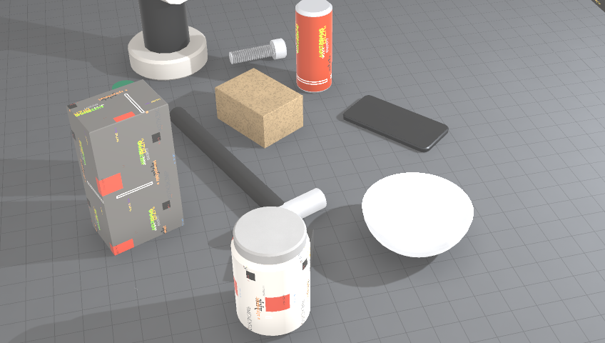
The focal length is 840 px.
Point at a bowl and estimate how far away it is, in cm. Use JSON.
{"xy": [417, 214], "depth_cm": 103.4}
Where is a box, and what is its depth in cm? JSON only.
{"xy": [259, 107], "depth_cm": 113.4}
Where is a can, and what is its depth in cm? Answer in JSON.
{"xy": [314, 45], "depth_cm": 120.2}
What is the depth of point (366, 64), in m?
1.319
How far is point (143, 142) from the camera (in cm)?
92.8
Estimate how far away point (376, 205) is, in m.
1.018
